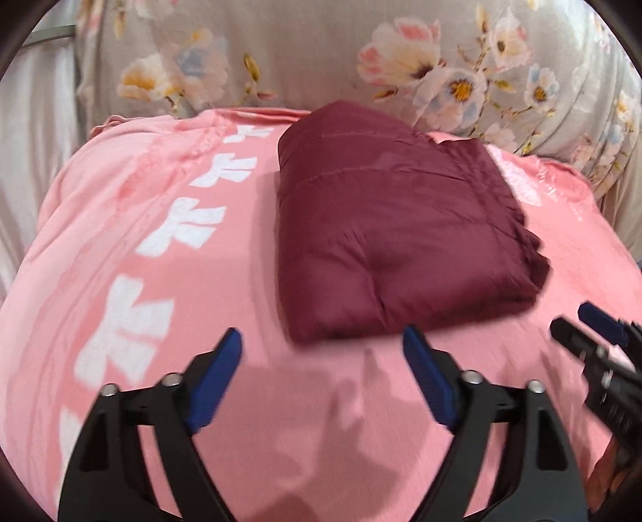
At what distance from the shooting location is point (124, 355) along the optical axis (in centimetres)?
13.6

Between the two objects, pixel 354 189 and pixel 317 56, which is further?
pixel 317 56

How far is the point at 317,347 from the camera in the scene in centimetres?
16.0

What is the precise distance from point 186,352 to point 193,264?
93 mm

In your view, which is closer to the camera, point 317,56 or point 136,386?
point 136,386

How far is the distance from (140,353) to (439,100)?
2.213ft

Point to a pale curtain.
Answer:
(36, 104)

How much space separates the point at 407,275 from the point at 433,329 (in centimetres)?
6.1

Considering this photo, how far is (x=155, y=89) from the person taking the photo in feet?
1.206

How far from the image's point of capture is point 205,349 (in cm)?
15.3

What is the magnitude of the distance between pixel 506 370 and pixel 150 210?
0.443 metres

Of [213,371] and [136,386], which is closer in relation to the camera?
[213,371]

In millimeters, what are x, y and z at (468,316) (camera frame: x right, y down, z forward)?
(112, 43, 160)

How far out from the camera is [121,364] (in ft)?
0.425

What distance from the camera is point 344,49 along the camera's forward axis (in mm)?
347

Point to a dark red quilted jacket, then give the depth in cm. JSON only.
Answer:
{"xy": [384, 225], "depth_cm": 15.1}

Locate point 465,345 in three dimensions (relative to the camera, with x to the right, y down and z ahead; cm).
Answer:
(11.0, 6.5, 15.7)

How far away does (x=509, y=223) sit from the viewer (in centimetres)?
16.4

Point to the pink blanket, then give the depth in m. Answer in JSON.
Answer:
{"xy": [120, 249], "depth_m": 0.227}

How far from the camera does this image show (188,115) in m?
0.456
